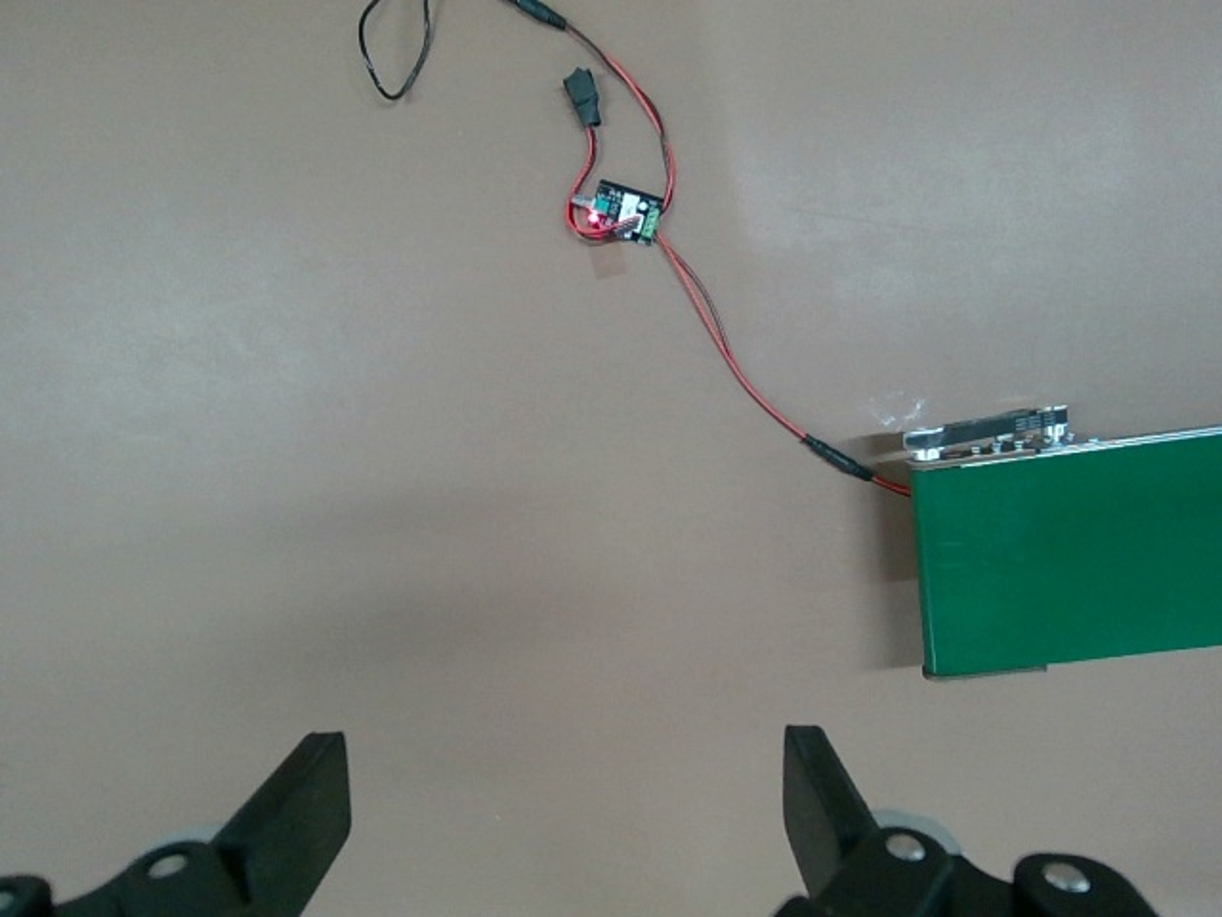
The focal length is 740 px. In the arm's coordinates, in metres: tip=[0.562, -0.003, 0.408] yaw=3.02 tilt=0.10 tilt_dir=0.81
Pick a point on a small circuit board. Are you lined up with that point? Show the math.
Small circuit board: at (617, 201)
Spot straight below the gripper: (634, 459)
Gap right in the image ≈ -0.009 m
Gap up in the image ≈ 0.190 m
Image right, in the arm's axes = (cos(yaw), sin(yaw)) = (cos(3.02), sin(3.02)) = (-0.993, 0.121)
Image up, in the arm's axes = (-sin(yaw), cos(yaw)) = (-0.121, -0.993)
Move = gap right · image right + gap up · image up = -0.009 · (-0.993, 0.121) + 0.190 · (-0.121, -0.993) = (-0.014, -0.190) m
New position = tip + move = (0.562, -0.003) + (-0.014, -0.190) = (0.548, -0.193) m
Length of the move = √((-0.014)² + (-0.190)²) = 0.191 m
Lined up (within 0.02 m)? 0.191 ≥ 0.02, so no
